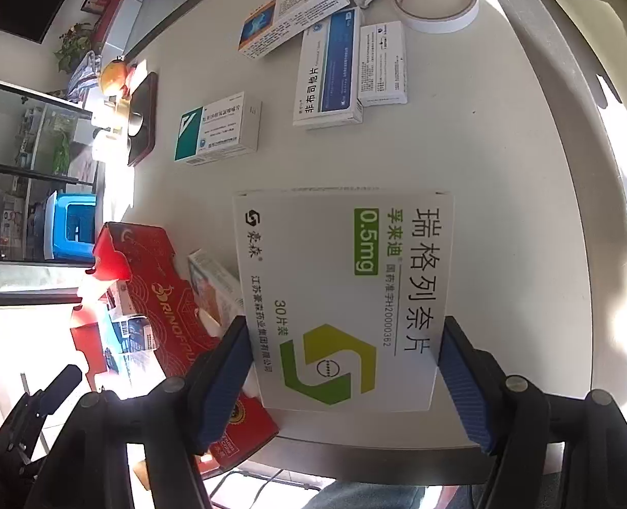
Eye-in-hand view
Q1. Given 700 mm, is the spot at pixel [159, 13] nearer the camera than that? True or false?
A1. False

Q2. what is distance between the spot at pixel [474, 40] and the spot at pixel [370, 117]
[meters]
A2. approx 0.135 m

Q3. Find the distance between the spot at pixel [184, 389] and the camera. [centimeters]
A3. Somewhere near 8.1 cm.

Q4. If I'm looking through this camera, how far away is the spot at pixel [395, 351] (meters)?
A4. The spot at pixel [395, 351] sits about 0.107 m away.

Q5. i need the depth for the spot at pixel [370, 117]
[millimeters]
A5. Roughly 275 mm from the viewpoint.

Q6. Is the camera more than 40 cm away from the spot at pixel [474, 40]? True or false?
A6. False

